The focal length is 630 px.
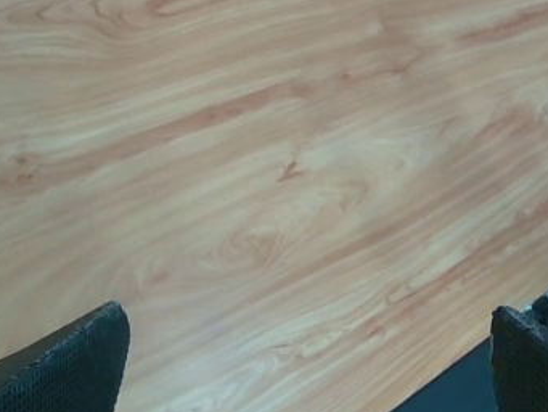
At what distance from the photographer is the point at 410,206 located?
21.32 inches

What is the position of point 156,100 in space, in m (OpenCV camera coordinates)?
(-0.086, -0.077, 0.472)

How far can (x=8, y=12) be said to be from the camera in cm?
44.6

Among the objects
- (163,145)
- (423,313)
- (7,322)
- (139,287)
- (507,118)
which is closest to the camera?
(7,322)

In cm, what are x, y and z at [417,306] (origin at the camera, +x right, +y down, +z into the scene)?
(12.0, 8.4, 51.5)

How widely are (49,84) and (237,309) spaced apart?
20.3 cm

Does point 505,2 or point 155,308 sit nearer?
point 155,308

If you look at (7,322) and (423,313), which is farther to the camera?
(423,313)

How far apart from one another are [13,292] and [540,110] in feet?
1.746

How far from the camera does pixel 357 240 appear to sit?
51.0 centimetres

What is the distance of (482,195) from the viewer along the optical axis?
0.580 meters

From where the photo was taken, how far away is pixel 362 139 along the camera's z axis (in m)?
0.540

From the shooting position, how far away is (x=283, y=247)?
48.0 cm

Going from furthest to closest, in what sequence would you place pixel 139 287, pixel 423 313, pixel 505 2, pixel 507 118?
pixel 505 2
pixel 507 118
pixel 423 313
pixel 139 287

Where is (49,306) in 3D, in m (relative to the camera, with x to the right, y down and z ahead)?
(-0.142, 0.064, 0.402)

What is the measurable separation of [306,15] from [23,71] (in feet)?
0.789

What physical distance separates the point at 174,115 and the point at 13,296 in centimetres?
17.1

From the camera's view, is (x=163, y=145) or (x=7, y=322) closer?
(x=7, y=322)

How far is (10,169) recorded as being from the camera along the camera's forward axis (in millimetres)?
416

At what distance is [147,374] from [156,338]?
0.024 metres

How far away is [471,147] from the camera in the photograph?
59.1cm

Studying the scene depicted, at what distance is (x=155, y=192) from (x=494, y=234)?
316mm

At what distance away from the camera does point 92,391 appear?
12.5cm
